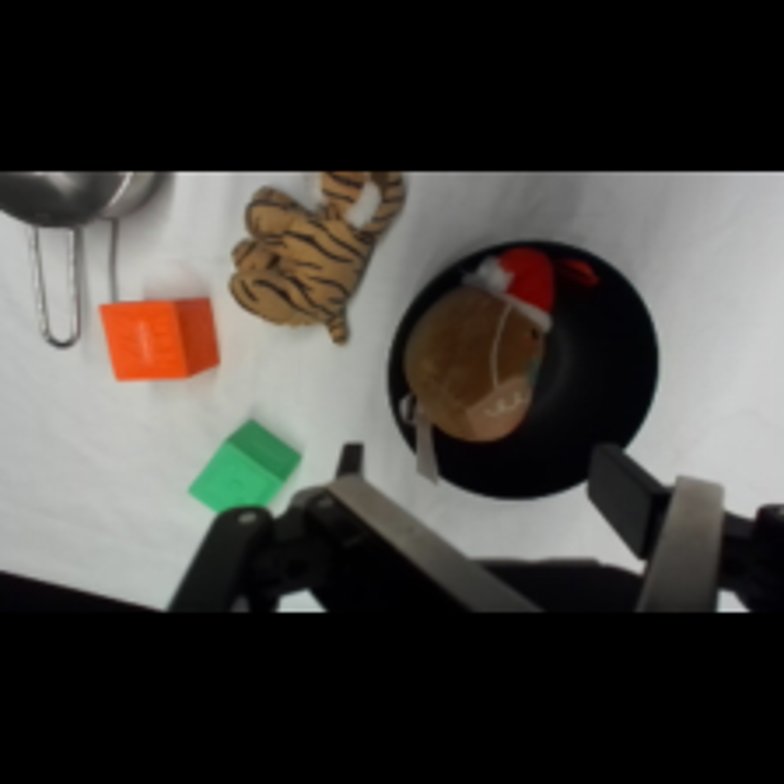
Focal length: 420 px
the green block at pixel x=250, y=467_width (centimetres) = 7.1
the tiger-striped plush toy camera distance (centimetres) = 26.9
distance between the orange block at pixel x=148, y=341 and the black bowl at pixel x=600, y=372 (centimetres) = 32.7
